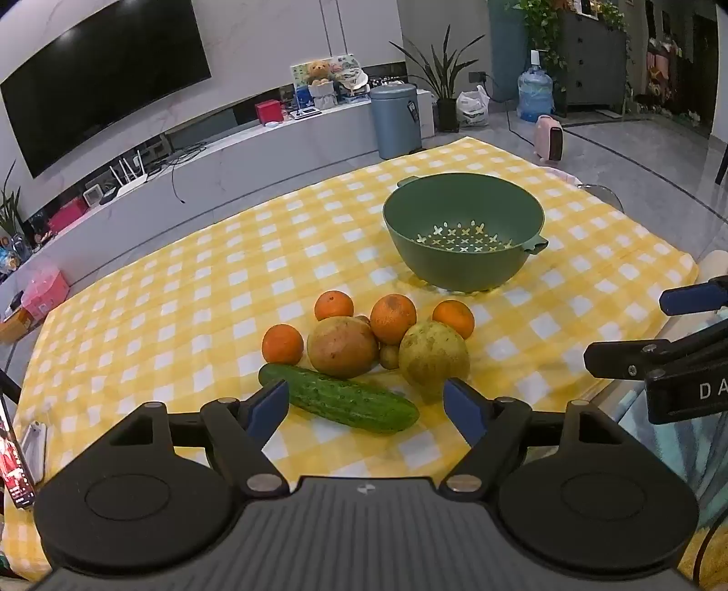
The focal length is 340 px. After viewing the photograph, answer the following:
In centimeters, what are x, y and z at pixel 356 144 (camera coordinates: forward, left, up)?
(177.7, 4.4, 91.3)

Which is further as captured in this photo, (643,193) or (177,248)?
(643,193)

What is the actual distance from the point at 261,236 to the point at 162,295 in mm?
200

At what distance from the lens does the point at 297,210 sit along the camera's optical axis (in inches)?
23.66

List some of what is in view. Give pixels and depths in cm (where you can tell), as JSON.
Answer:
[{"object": "phone", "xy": [14, 473]}, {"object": "yellow-green pear", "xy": [433, 353], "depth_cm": 26.8}, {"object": "cucumber", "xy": [346, 400], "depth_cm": 27.8}, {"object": "reddish apple", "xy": [342, 347], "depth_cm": 30.2}, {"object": "yellow checked tablecloth", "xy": [182, 291], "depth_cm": 48.6}, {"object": "empty green colander bowl", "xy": [464, 218], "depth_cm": 47.5}]

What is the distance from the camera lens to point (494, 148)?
69.0 centimetres

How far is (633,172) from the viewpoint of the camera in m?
1.37

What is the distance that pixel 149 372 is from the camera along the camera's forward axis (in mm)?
374

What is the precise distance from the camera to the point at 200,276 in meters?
0.50

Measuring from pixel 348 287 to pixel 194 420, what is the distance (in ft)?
1.15

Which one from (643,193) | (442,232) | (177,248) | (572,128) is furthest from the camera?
(572,128)

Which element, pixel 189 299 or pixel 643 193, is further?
pixel 643 193

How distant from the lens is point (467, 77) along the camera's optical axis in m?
1.95

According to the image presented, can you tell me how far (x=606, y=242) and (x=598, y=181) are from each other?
51.42 inches

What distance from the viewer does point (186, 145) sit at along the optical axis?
5.361ft

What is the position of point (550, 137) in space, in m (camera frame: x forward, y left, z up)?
(1.356, -0.930, 0.839)

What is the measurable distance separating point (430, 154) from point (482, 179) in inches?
12.45

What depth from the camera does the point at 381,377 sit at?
326mm
